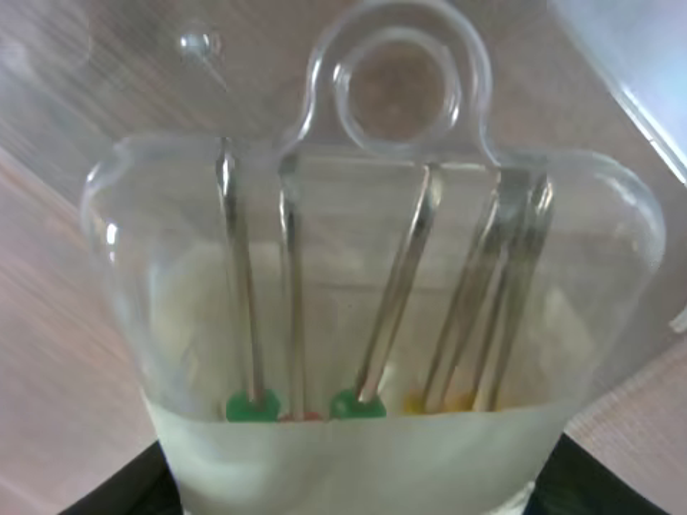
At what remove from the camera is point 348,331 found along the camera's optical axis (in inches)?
7.28

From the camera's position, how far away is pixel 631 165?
15.5 cm

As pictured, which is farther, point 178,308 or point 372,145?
point 178,308

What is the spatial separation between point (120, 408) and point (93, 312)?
0.048 meters

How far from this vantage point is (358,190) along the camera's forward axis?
163mm

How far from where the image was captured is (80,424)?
0.214 metres

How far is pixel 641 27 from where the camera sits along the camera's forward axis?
140 mm

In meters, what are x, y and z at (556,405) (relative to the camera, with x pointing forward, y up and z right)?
(0.191, -0.062, 0.089)

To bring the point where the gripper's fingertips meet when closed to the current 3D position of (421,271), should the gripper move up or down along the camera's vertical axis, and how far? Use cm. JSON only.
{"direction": "up", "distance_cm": 2.9}

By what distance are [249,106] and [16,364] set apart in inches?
6.02

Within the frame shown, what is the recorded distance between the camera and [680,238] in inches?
6.42

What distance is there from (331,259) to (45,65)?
117mm

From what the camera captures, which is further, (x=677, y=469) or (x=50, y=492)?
(x=50, y=492)

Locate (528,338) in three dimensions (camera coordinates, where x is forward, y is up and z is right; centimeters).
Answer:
(18.1, -3.2, 7.3)

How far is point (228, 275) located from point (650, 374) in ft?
0.569

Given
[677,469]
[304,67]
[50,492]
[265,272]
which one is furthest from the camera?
[50,492]

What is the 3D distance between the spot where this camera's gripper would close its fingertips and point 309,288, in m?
0.088

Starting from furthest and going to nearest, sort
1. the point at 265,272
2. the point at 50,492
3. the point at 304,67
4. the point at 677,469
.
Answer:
the point at 50,492 → the point at 677,469 → the point at 265,272 → the point at 304,67

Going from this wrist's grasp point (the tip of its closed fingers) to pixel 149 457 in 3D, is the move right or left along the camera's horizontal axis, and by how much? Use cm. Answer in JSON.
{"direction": "left", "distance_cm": 3.2}

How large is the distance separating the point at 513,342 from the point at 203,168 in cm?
13.4

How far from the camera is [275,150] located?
0.160m

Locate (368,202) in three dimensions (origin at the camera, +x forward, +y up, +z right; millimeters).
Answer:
(165, 20, 9)

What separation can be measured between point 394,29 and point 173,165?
3.42 inches

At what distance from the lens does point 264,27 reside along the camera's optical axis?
5.85 inches

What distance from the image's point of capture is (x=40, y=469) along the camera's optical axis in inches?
8.88

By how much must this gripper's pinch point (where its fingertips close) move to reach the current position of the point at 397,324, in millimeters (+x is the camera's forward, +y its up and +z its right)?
(87, 8, 18)

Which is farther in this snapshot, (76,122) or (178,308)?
(178,308)
